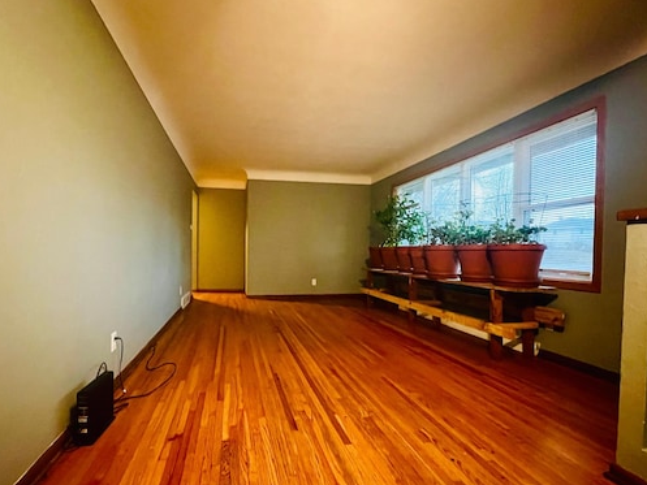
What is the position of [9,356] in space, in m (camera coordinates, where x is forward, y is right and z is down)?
(0.89, -1.03, 0.38)

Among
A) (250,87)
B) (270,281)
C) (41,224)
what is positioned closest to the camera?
(41,224)

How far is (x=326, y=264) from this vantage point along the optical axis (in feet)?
18.8

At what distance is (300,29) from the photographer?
1.97 metres

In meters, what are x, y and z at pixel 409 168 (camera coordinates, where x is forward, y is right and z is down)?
(4.75, 1.22, -1.06)

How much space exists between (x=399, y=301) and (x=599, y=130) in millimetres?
2325

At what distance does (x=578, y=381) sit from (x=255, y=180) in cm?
487

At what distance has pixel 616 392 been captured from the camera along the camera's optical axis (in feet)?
6.76

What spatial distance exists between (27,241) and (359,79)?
95.3 inches

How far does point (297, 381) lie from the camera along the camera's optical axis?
197cm

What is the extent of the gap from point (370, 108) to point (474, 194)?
1540 mm

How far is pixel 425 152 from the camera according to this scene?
14.3ft

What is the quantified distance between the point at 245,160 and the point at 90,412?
4128 millimetres

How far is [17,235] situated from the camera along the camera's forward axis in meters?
0.95

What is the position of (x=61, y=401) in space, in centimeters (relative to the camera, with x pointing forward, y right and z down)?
(118, -113, 68)

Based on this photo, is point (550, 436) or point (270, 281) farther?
point (270, 281)

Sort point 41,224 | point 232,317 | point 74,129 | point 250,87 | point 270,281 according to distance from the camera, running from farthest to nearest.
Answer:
point 270,281 > point 232,317 > point 250,87 > point 74,129 > point 41,224

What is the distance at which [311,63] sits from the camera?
7.65ft

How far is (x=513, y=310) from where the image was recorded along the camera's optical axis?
301cm

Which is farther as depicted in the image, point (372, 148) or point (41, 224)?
point (372, 148)

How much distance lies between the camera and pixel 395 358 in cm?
252

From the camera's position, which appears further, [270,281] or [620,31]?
[270,281]

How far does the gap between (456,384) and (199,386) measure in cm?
166
